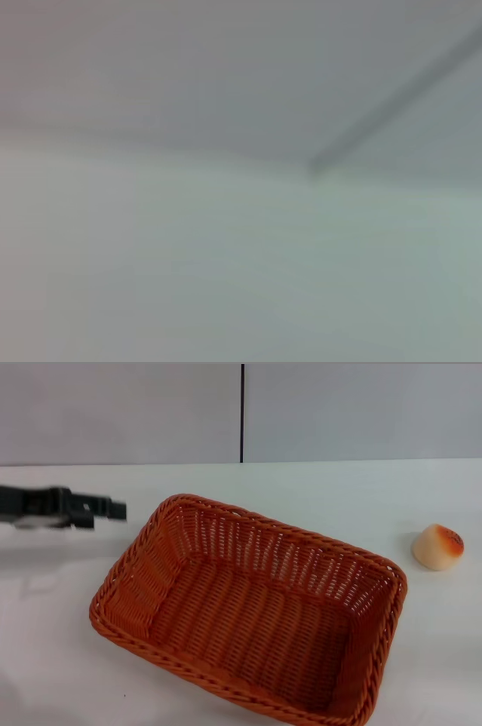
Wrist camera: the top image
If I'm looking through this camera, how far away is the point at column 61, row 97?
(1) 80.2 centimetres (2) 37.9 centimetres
2
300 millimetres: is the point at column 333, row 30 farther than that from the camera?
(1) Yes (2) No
1
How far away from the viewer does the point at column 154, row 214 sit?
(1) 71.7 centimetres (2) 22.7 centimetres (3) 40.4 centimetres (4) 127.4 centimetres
3
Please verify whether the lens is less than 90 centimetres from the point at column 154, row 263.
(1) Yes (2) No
1
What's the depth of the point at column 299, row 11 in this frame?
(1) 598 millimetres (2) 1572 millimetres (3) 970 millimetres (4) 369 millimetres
4
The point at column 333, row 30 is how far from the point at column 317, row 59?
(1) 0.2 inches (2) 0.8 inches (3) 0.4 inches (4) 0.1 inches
2
